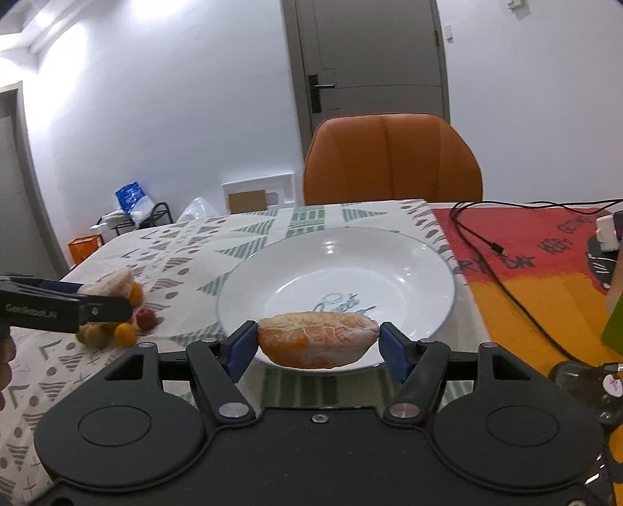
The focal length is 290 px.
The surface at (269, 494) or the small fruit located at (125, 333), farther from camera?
The small fruit located at (125, 333)
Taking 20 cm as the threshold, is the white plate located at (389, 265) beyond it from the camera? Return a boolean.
True
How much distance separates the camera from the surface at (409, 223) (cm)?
40 cm
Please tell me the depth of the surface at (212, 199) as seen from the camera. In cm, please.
181 cm
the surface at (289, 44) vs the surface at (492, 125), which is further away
The surface at (289, 44)
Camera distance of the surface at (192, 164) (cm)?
170 cm
